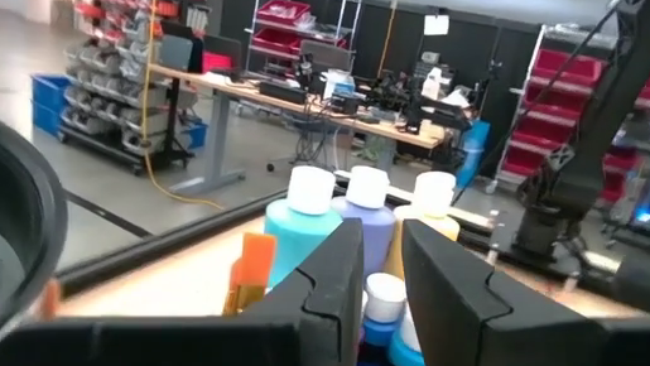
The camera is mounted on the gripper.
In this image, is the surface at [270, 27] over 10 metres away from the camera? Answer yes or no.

no

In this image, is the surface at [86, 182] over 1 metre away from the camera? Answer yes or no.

yes

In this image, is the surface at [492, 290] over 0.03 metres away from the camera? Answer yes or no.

yes

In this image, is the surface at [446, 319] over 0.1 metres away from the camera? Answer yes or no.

no

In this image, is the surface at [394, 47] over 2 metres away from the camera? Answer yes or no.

yes

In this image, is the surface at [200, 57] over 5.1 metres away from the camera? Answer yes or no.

no

